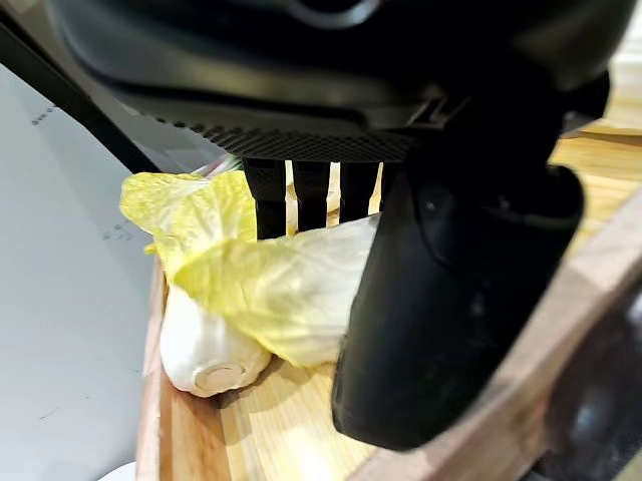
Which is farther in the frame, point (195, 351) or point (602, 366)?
point (195, 351)

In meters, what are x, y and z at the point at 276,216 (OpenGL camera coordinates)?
(-0.030, 0.017, -0.150)

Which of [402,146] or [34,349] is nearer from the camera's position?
[402,146]

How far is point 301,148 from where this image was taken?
74 millimetres

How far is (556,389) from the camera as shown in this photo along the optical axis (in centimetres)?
9.3

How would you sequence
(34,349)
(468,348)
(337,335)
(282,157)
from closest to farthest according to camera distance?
1. (468,348)
2. (282,157)
3. (337,335)
4. (34,349)

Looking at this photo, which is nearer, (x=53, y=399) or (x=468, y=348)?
(x=468, y=348)

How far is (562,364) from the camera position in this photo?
0.090m

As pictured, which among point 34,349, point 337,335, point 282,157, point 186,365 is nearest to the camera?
point 282,157

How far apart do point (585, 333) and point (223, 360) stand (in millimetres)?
149

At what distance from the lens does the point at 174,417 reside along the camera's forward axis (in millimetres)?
150

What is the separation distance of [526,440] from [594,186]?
134 millimetres

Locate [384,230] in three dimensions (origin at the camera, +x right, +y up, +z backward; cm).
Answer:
(1.0, 0.4, -6.5)

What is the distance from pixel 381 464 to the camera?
0.287 feet

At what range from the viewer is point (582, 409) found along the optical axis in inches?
3.62

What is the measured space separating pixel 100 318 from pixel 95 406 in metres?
0.207

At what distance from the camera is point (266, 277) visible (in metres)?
0.137

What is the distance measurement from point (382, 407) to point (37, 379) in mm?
861

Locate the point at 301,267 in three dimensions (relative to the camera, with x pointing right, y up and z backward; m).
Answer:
(-0.015, -0.007, -0.133)

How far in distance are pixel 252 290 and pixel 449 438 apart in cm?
9.5

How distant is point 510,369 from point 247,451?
0.132 m

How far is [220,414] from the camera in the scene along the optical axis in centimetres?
17.3

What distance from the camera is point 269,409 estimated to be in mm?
160
